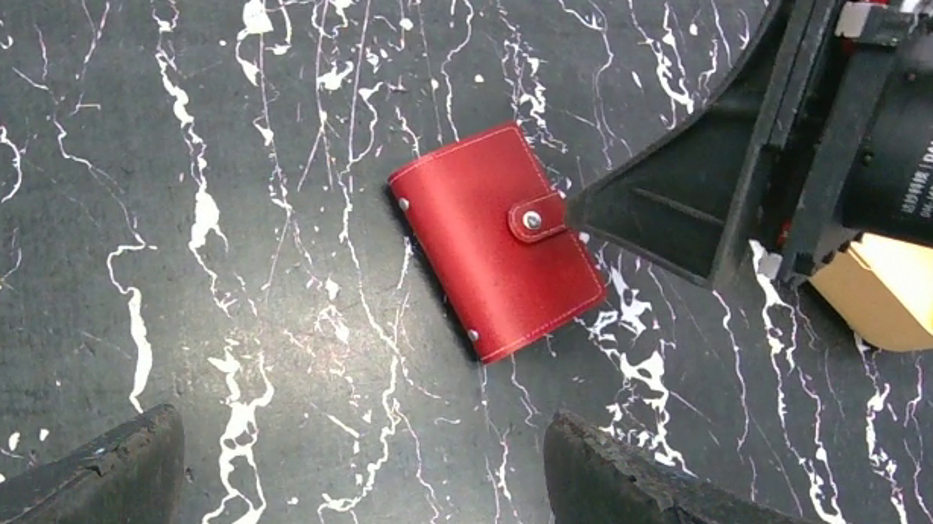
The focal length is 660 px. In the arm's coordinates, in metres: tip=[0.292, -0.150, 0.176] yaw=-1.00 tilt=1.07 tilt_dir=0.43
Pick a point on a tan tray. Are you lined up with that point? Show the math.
Tan tray: pixel (879, 274)
Where the gripper would land, going straight down: (274, 441)
Offset right in the image ≈ 0.317 m
Offset up in the image ≈ 0.092 m
Image right, in the arm's axes = (cos(yaw), sin(yaw)) = (cos(-1.00), sin(-1.00)) = (0.540, -0.841)
Image up, in the arm's axes = (-sin(yaw), cos(yaw)) = (0.841, 0.540)
Move = offset right × image right + offset up × image up = 0.317 × (0.540, -0.841) + 0.092 × (0.841, 0.540) = (0.249, -0.217) m
Target = tip + move = (0.292, -0.150) + (0.249, -0.217) = (0.541, -0.367) m
Distance to move = √(0.249² + (-0.217)²) = 0.330 m
Lined up (within 0.02 m)? 0.330 ≥ 0.02, so no
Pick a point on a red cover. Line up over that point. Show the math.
Red cover: pixel (480, 202)
Where the gripper would land, going straight down: (274, 441)
Offset right in the image ≈ 0.093 m
Offset up in the image ≈ 0.116 m
Image right, in the arm's axes = (cos(yaw), sin(yaw)) = (cos(-1.00), sin(-1.00)) = (0.540, -0.841)
Image up, in the arm's axes = (-sin(yaw), cos(yaw)) = (0.841, 0.540)
Move = offset right × image right + offset up × image up = 0.093 × (0.540, -0.841) + 0.116 × (0.841, 0.540) = (0.148, -0.016) m
Target = tip + move = (0.292, -0.150) + (0.148, -0.016) = (0.440, -0.166) m
Distance to move = √(0.148² + (-0.016)²) = 0.149 m
Lined up to begin with (within 0.02 m)? 0.149 ≥ 0.02, so no
